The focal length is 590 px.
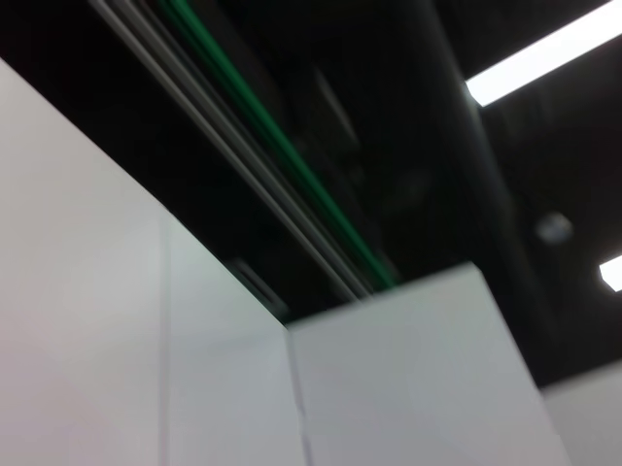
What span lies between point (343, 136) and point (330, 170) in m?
0.14

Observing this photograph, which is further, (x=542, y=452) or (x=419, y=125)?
(x=419, y=125)

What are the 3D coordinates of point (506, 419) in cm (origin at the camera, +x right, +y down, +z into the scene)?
(29.1, 26.6, 86.1)

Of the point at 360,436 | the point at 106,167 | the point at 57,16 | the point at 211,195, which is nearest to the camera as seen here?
the point at 106,167

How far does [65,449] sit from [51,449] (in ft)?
0.05

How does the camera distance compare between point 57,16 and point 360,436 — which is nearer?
point 360,436

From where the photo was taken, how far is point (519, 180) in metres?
2.97

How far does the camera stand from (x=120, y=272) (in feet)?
2.18

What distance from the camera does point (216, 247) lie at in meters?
2.46

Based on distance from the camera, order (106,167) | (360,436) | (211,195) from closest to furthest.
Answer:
1. (106,167)
2. (360,436)
3. (211,195)

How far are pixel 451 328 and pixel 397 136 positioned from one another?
160.3cm

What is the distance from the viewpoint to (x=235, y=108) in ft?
6.35

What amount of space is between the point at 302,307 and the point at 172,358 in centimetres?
207.9

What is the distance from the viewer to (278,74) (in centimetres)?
214.2

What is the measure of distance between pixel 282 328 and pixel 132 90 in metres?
1.07

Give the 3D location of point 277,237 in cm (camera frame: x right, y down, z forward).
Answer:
(-10.9, 0.6, 237.7)

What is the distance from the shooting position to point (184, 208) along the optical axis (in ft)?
7.39

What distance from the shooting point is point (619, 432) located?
1.17 meters

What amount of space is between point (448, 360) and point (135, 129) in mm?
1361

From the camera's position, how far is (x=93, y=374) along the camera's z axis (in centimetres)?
55.9

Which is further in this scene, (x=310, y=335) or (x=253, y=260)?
(x=253, y=260)

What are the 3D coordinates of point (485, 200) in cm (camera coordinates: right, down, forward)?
(88.8, -17.4, 291.8)

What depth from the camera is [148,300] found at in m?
0.70
